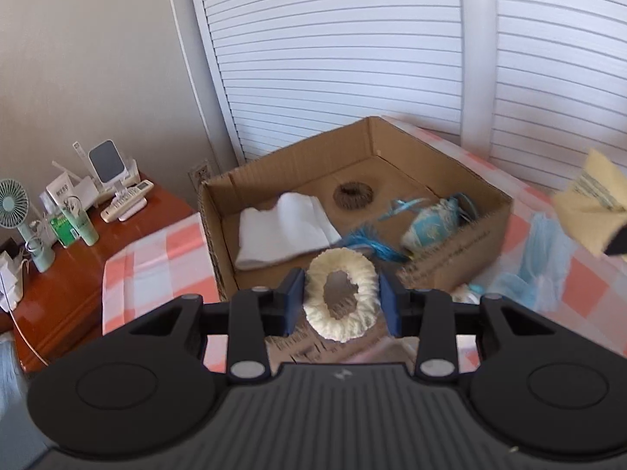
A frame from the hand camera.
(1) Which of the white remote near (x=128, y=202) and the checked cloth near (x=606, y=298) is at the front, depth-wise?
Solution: The checked cloth, I think.
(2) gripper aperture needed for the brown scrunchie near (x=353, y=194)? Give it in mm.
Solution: About 49 mm across.
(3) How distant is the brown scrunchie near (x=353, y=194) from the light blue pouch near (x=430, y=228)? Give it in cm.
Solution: That's roughly 11.0 cm.
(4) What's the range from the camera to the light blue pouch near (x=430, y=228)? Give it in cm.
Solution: The depth is 30.7 cm.
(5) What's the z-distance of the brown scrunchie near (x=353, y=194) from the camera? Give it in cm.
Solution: 38.2 cm.
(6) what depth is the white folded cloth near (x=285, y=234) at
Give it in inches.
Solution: I'd say 13.4 in.
